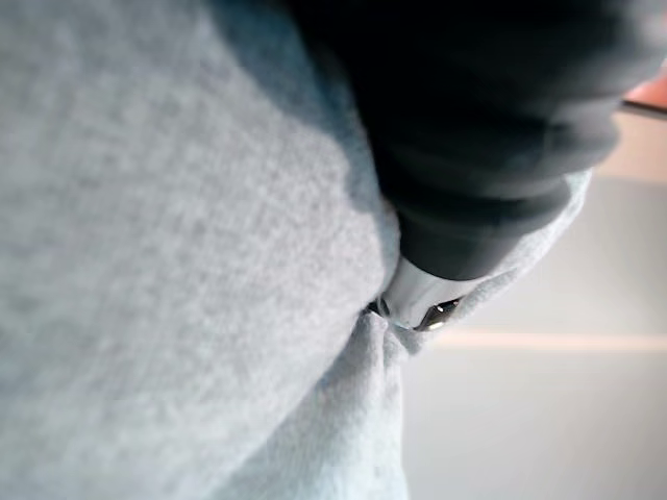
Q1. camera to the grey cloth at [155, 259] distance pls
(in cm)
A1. 5.0 cm.

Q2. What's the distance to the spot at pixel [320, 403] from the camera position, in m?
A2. 0.083 m.

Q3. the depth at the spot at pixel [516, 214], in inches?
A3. 2.4 in.

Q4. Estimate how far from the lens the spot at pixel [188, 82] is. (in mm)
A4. 47 mm.

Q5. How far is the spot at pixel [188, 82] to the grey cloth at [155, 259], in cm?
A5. 2.7 cm.

